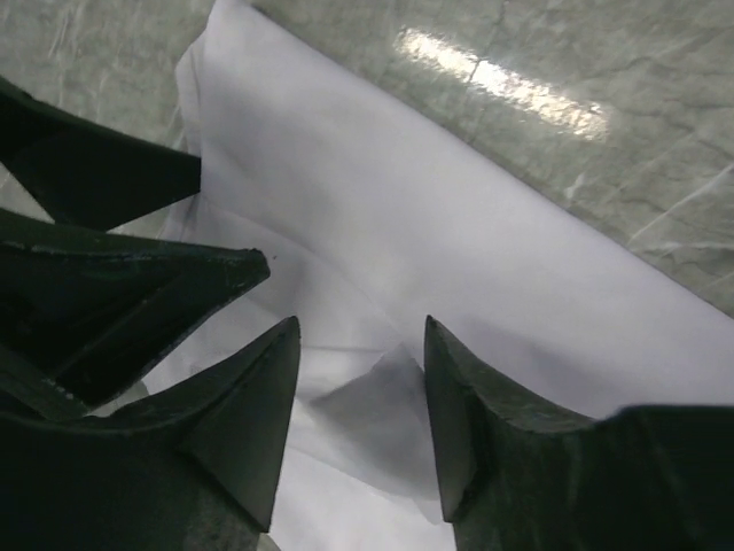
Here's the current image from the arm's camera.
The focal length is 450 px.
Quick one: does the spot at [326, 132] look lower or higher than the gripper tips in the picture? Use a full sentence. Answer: The spot at [326, 132] is higher in the picture.
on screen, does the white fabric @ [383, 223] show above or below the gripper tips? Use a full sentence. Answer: The white fabric @ [383, 223] appears above the gripper tips in the image.
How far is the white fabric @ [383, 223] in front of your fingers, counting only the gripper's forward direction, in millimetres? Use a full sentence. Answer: The approach-axis offset between the TCP and the white fabric @ [383, 223] is 57 mm.
